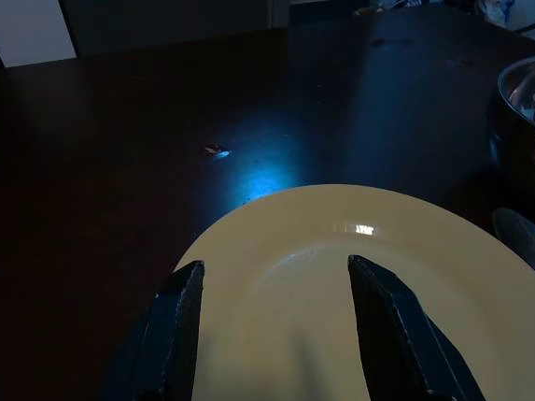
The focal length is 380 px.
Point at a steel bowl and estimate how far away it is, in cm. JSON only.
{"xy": [524, 147], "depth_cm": 24.3}
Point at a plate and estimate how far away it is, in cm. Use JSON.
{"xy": [281, 382], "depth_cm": 17.9}
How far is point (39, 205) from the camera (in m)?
0.274
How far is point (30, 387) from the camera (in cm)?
18.1
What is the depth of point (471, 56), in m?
0.463
